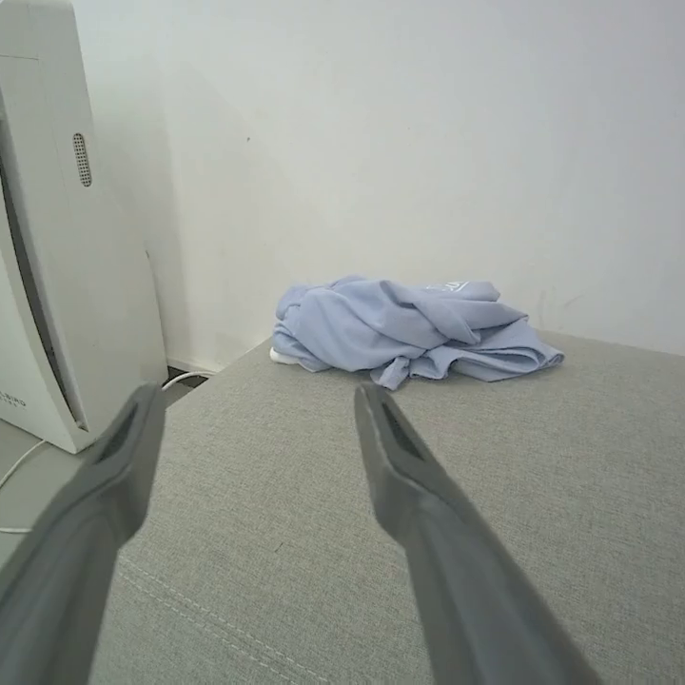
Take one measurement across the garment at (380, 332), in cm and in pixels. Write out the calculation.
Physical span ≈ 24.7 cm
Edges: (274, 328), (540, 340)
Span in pixels = √((540 - 274)² + (340 - 328)²) = 266 px
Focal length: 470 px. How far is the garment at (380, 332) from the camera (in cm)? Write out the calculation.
Depth = focal length · physical span / span in pixels = 470 · 24.7 / 266 = 43.6 cm
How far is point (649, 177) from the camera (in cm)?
57.2
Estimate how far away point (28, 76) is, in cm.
68.5
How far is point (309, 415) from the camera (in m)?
0.40
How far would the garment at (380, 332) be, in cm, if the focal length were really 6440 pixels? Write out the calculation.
Depth = focal length · physical span / span in pixels = 6440 · 24.7 / 266 = 598.0 cm
